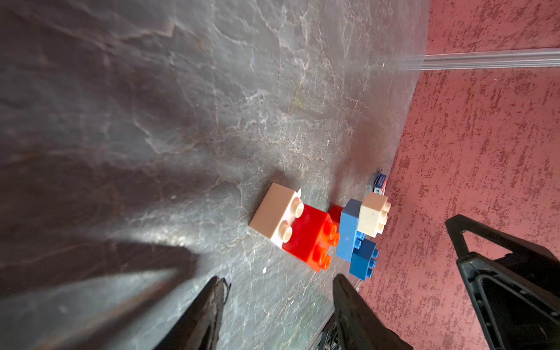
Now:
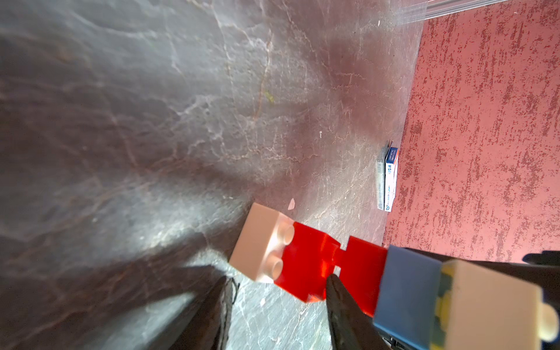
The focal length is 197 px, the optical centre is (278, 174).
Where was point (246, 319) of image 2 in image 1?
[251, 279]
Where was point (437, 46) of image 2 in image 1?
[429, 94]
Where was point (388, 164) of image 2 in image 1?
[376, 189]
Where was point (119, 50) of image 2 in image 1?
[227, 49]
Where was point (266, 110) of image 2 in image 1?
[295, 112]
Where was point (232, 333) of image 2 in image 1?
[239, 287]
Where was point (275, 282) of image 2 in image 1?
[283, 246]
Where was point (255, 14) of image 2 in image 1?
[301, 42]
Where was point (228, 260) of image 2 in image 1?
[249, 222]
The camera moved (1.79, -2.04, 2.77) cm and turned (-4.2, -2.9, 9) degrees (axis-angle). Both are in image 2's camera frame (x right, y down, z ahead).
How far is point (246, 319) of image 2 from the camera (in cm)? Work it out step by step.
In image 1: (251, 279)
Lens distortion: small, but non-square pixels can throw off triangulation
Estimated depth ≈ 12.0 cm
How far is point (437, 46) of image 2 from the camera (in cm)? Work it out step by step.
In image 1: (429, 94)
Lens distortion: small, but non-square pixels can throw off triangulation
Estimated depth ≈ 62.1 cm
